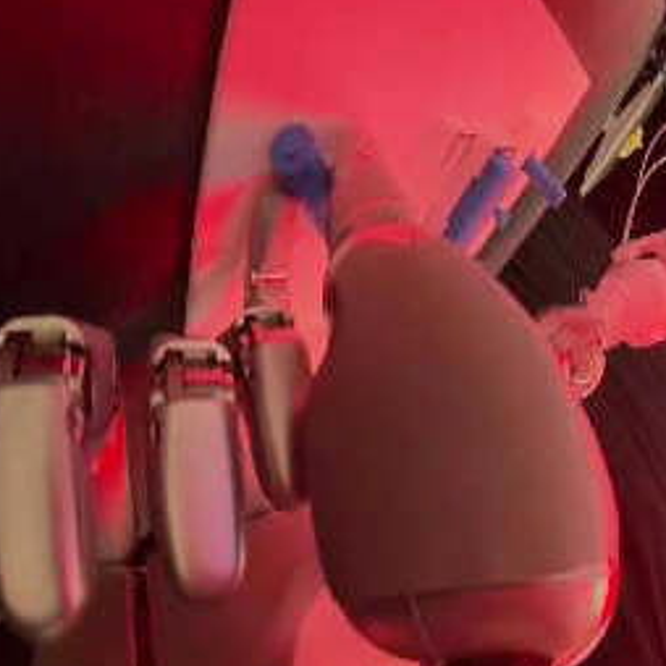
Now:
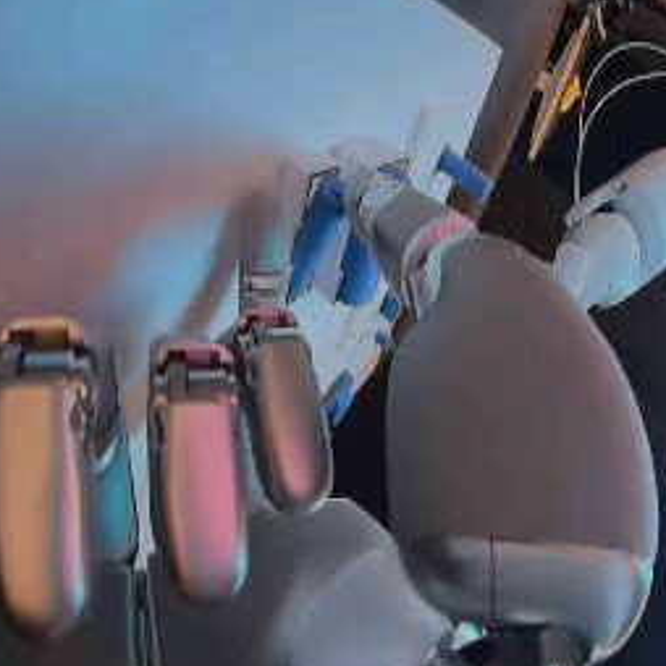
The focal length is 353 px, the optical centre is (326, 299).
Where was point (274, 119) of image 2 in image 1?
[445, 75]
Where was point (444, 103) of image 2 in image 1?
[540, 112]
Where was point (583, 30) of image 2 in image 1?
[655, 85]
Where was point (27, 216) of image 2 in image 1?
[288, 63]
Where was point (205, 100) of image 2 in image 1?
[416, 40]
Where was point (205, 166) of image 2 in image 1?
[398, 90]
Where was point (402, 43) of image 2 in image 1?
[530, 51]
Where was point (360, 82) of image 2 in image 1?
[498, 71]
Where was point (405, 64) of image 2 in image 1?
[527, 68]
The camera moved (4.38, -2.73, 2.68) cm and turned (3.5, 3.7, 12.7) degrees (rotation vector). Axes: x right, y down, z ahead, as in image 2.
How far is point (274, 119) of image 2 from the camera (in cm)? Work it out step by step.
Same point in image 1: (445, 75)
Lens distortion: too large to triangulate
Depth by eye ≈ 11.8 cm
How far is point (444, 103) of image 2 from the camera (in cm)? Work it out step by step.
Same point in image 1: (540, 112)
Lens distortion: too large to triangulate
Depth by eye ≈ 23.5 cm
